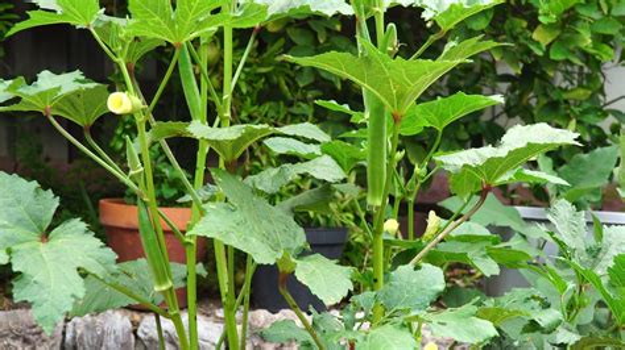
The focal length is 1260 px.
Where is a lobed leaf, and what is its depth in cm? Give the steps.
Position in the image: (501, 157)
Opposite edges: (451, 176), (575, 133)
Size in the image = √((575 − 451)² + (176 − 133)²) = 131 px
Actual size ≈ 20.9 cm
Depth = focal length × actual size ÷ size in the image = 1260 × 20.9 ÷ 131 = 201.0 cm
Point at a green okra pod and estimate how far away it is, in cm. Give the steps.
Position in the image: (153, 249)
Opposite edges: (139, 199), (164, 290)
Size in the image = √((164 − 139)² + (290 − 199)²) = 94 px
Actual size ≈ 15.3 cm
Depth = focal length × actual size ÷ size in the image = 1260 × 15.3 ÷ 94 = 205.1 cm
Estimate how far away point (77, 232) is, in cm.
190.6
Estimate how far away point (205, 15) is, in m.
1.933
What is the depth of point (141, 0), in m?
1.872
